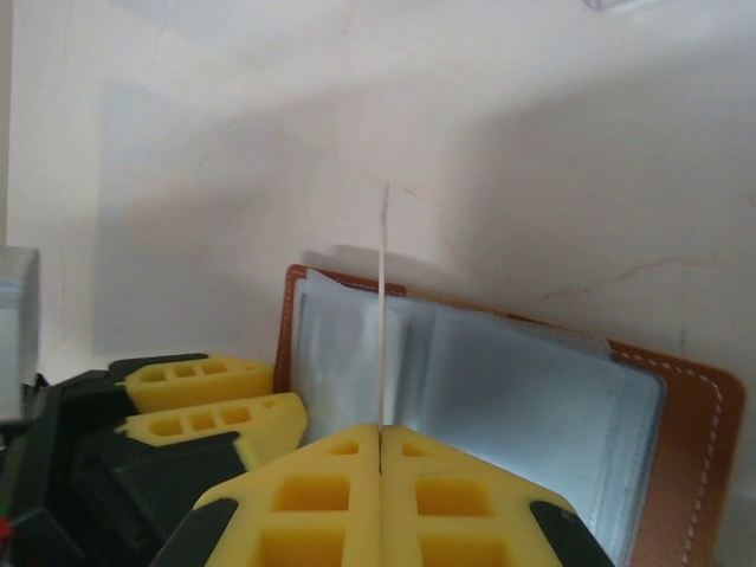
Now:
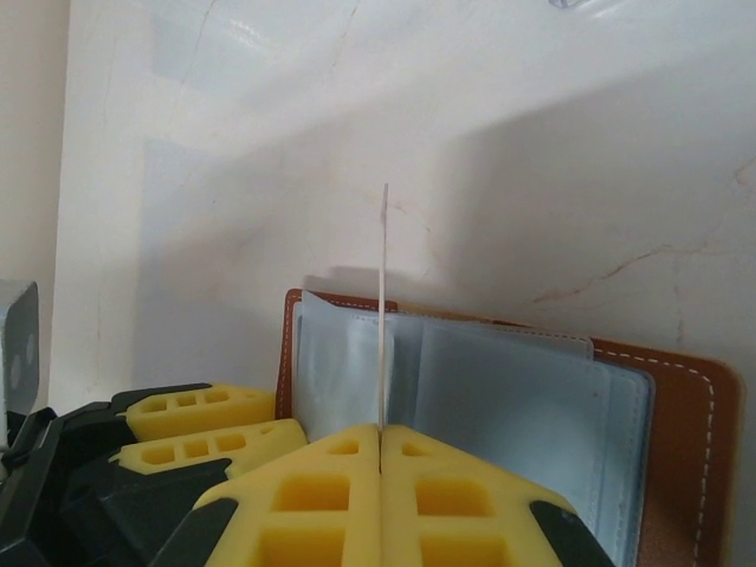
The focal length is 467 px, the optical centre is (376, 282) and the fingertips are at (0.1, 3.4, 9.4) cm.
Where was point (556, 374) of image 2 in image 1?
[569, 369]
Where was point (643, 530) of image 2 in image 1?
[644, 514]
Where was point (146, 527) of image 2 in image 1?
[157, 497]
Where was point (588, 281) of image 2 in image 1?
[599, 282]
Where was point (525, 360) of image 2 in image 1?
[540, 354]
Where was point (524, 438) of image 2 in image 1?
[533, 425]
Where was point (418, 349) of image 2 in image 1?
[429, 336]
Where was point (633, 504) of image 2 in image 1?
[637, 491]
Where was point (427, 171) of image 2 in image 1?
[440, 156]
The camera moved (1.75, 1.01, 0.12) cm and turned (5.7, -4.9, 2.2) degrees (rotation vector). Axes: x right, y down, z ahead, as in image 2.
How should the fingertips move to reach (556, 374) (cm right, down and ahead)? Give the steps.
Match in image 1: (569, 369)
Lens distortion: small
With the camera's turn undone = (569, 369) rotated by (-5.7, 4.9, -2.2) degrees = (627, 414)
Disparity in x = 627 - 556 = 71 px
Pixels from centre = 627 - 376 = 251 px
Depth = (focal length · move right - pixels from centre · move ahead) / disparity = (467 · 1.75 - 251 · 0.12) / 71 = (817.25 - 30.12) / 71 = 787.13 / 71 = 11.1 cm
Right of the camera = (x - centre x) · depth / focal length = (556 - 376) · 11.1 / 467 = 4.3 cm
Down from the camera = (y - centre y) · depth / focal length = (374 - 282) · 11.1 / 467 = 2.2 cm
Offset = (right, down, depth) - fingertips = (4.3, 2.2, 11.1) - (0.1, 3.4, 9.4) = (4.2, -1.2, 1.7) cm
Between the fingers? no
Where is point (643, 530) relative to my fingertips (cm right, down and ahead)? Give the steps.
Match in image 1: (644, 514)
Lens distortion: small
With the camera's turn undone = (644, 514) rotated by (-5.7, 4.9, -2.2) degrees = (729, 578)
Disparity in x = 729 - 643 = 86 px
Pixels from centre = 729 - 376 = 353 px
Depth = (focal length · move right - pixels from centre · move ahead) / disparity = (467 · 1.75 - 353 · 0.12) / 86 = (817.25 - 42.36) / 86 = 774.89 / 86 = 9.0 cm
Right of the camera = (x - centre x) · depth / focal length = (643 - 376) · 9.0 / 467 = 5.1 cm
Down from the camera = (y - centre y) · depth / focal length = (530 - 282) · 9.0 / 467 = 4.8 cm
Offset = (right, down, depth) - fingertips = (5.1, 4.8, 9.0) - (0.1, 3.4, 9.4) = (5.0, 1.4, -0.4) cm
Between the fingers? no
